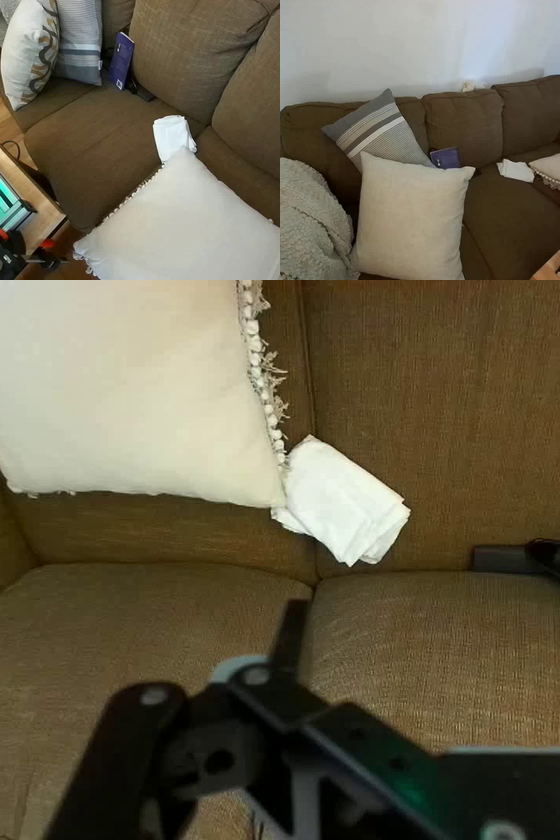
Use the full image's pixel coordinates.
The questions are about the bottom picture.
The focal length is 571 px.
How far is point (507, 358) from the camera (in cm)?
73.2
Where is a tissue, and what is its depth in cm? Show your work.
Pixel: (346, 502)
Edges: (316, 538), (361, 467)
Size in pixels = √((361 − 316)² + (538 − 467)²) = 84 px
True size ≈ 12.9 cm
Distance = focal length × true size / size in pixels = 571 × 12.9 / 84 = 87.7 cm
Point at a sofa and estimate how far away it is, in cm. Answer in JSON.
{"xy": [514, 420], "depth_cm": 77.1}
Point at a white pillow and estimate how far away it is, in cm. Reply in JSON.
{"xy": [118, 381], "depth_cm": 71.3}
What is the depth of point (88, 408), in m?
0.74
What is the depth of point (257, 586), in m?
0.94
